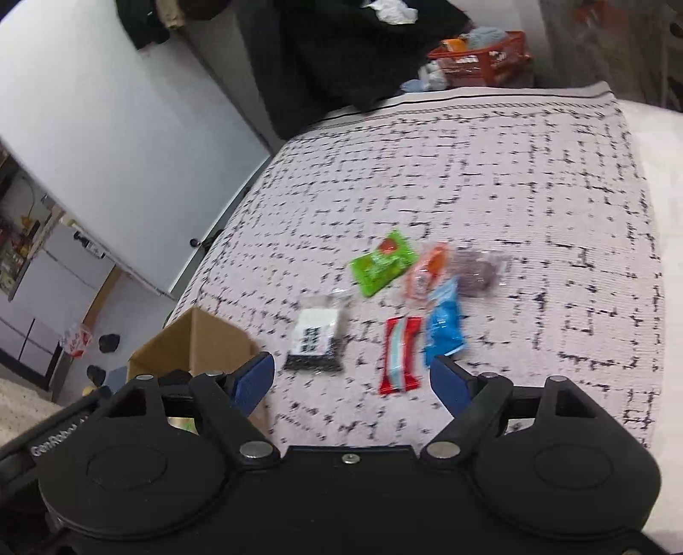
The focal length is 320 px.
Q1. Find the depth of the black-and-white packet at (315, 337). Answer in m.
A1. Close to 0.302 meters.

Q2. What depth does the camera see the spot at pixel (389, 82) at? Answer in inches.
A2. 20.1 inches or so.

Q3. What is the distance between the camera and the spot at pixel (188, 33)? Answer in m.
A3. I'd estimate 1.004 meters.

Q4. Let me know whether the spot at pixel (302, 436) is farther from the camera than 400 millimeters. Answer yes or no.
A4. No

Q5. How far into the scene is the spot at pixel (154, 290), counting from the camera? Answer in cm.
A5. 147.7 centimeters.

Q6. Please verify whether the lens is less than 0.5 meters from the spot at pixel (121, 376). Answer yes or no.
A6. No

